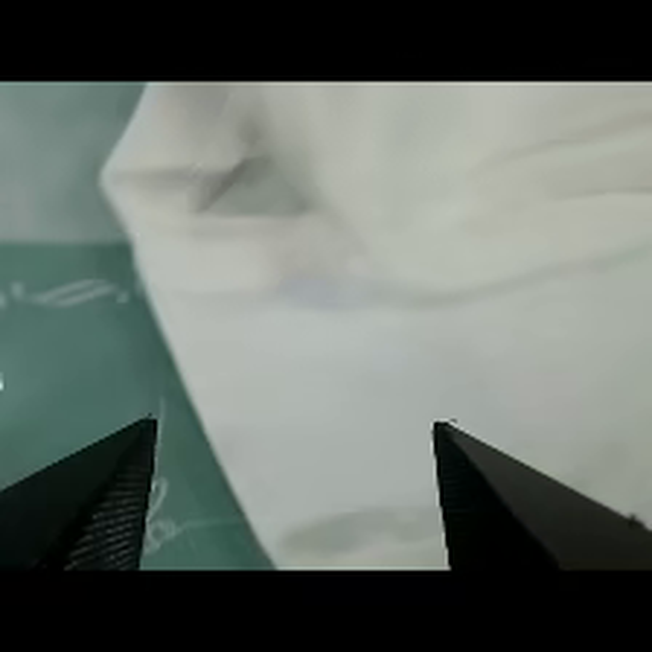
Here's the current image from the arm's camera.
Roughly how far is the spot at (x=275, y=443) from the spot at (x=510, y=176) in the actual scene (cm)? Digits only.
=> 12.9
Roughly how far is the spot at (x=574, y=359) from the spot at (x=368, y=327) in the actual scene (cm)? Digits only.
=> 8.6
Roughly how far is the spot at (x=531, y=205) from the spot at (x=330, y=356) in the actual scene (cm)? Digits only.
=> 8.3
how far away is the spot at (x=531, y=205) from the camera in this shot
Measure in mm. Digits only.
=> 223
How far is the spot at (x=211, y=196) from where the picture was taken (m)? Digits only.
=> 0.203
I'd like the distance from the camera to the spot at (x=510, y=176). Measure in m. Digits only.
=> 0.215
